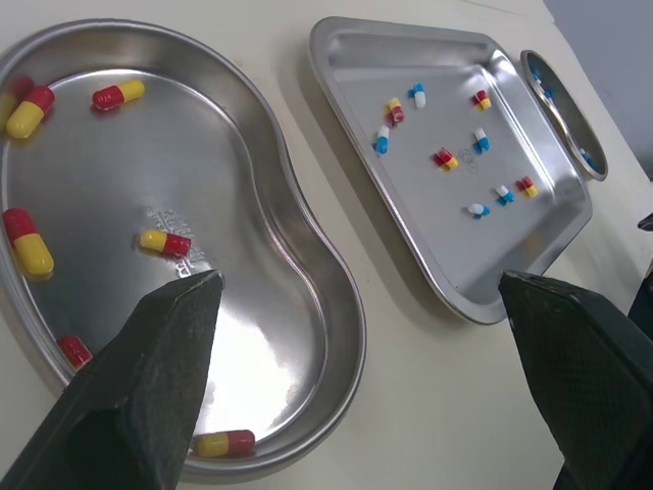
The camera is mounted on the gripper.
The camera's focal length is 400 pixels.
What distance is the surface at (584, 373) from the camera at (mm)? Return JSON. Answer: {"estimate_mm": 69}
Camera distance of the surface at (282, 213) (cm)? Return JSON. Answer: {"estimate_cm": 18.3}
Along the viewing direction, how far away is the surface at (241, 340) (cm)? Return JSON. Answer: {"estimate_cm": 16.2}
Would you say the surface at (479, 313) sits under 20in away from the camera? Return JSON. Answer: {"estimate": true}
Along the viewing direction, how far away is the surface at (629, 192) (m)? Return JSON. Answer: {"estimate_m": 0.564}
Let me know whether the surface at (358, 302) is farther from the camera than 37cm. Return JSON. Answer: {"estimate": false}
